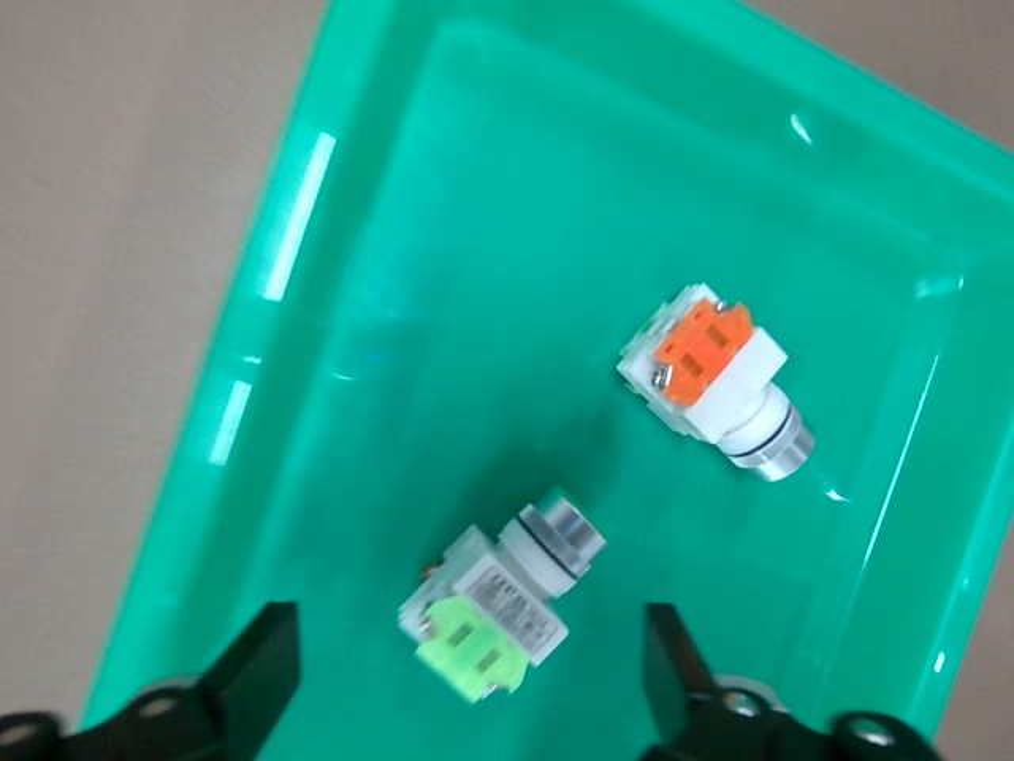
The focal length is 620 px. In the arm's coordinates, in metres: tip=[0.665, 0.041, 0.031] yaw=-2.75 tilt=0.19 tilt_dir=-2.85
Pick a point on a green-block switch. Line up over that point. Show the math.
Green-block switch: at (493, 609)
Going straight down, the gripper lands at: (464, 586)
Offset right in the picture ≈ 0.008 m
Offset up in the picture ≈ -0.008 m
Picture right, in the arm's axes = (cos(yaw), sin(yaw)) = (cos(-2.75), sin(-2.75)) = (-0.924, -0.382)
Picture up, in the arm's axes = (-sin(yaw), cos(yaw)) = (0.382, -0.924)
Move = offset right × picture right + offset up × picture up = 0.008 × (-0.924, -0.382) + (-0.008) × (0.382, -0.924) = (-0.010, 0.004) m
New position = tip + move = (0.665, 0.041) + (-0.010, 0.004) = (0.655, 0.045) m
Distance to move = √((-0.010)² + 0.004²) = 0.011 m
Lined up to begin with (within 0.02 m)? 0.011 < 0.02, so yes
